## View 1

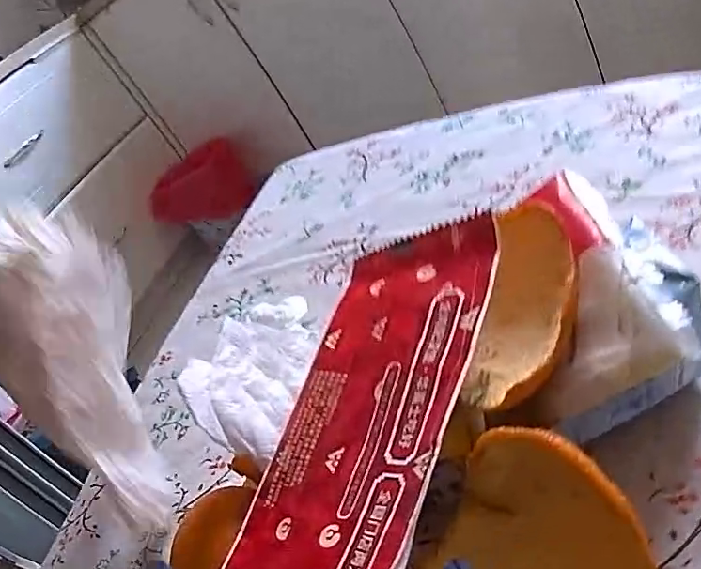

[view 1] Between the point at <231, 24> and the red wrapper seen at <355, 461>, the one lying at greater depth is the point at <231, 24>.
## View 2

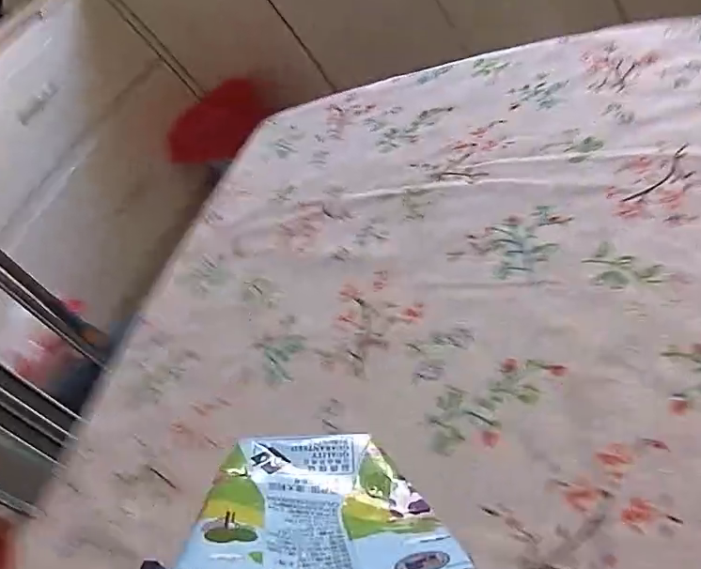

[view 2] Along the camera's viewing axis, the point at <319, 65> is 141 cm out.
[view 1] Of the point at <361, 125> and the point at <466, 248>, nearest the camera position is the point at <466, 248>.
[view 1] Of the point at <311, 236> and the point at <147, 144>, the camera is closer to the point at <311, 236>.
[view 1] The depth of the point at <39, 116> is 122 cm.
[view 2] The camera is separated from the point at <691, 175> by 22 cm.
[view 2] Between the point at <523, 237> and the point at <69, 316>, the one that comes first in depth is the point at <523, 237>.
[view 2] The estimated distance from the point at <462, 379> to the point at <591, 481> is 7 cm.
